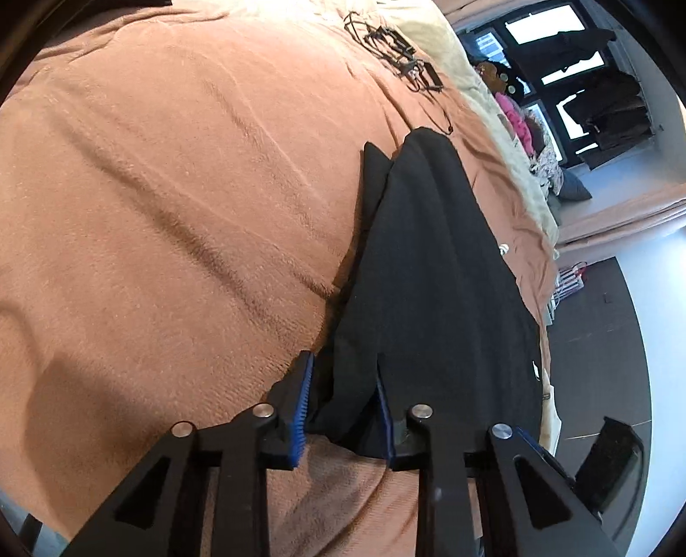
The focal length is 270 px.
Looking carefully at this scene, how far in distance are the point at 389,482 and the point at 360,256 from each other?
14.5 centimetres

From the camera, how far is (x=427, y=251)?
0.615 ft

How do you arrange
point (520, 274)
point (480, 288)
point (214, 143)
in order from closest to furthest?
point (214, 143), point (480, 288), point (520, 274)

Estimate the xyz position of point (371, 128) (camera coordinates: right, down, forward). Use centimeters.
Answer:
(3.0, -15.9, 25.4)

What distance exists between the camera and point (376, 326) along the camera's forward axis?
0.442ft

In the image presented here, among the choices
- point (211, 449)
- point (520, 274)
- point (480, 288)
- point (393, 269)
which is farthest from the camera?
point (520, 274)

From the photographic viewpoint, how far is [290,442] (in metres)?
0.066

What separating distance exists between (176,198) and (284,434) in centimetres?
9.9

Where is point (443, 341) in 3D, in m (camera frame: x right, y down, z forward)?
(0.073, 0.045, 0.182)

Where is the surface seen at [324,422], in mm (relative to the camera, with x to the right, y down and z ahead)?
(-8, 62, 105)

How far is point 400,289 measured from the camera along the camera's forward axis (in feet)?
0.520

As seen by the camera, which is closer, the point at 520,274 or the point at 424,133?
the point at 424,133

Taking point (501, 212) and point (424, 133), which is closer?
point (424, 133)

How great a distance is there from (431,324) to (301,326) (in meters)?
0.097

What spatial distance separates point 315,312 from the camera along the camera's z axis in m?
0.130

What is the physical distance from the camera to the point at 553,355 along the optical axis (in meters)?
1.406

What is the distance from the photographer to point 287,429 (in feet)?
0.225

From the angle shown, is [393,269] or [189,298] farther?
[393,269]

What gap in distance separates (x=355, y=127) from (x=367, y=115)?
0.053 m

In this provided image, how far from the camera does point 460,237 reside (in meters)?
0.246

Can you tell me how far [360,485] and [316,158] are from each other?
204mm

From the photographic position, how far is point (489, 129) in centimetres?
79.8
